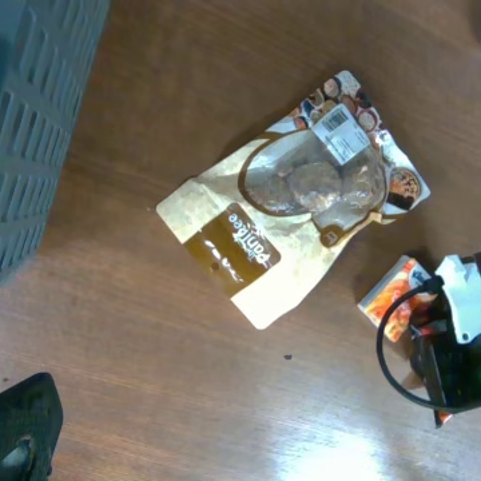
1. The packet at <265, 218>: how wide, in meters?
about 0.138 m
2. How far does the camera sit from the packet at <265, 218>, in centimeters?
about 40.8 cm
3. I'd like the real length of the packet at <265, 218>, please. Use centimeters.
about 22.5 cm
